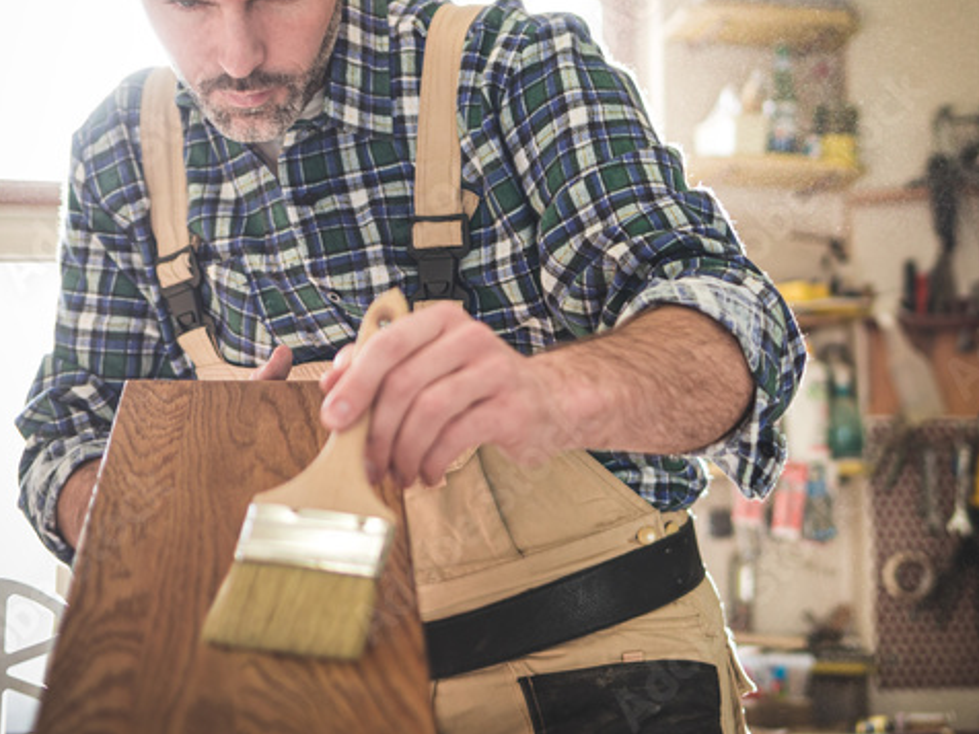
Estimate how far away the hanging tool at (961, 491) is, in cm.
355.3
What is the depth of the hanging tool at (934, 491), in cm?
355.7
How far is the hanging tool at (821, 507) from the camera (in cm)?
353.3
